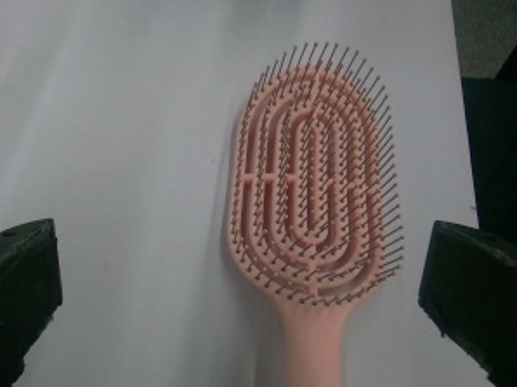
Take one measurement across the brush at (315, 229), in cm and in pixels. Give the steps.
Actual size ≈ 8.2 cm
Endpoints: (226, 229), (401, 229)
Size in the image = 401 - 226 = 175 px
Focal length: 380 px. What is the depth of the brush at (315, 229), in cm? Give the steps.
Distance from the camera = focal length · actual size / size in the image = 380 · 8.2 / 175 = 17.8 cm
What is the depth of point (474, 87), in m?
0.328
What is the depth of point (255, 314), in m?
0.165
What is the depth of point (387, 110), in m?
0.203
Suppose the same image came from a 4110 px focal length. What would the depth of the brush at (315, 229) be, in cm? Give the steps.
Distance from the camera = focal length · actual size / size in the image = 4110 · 8.2 / 175 = 192.6 cm
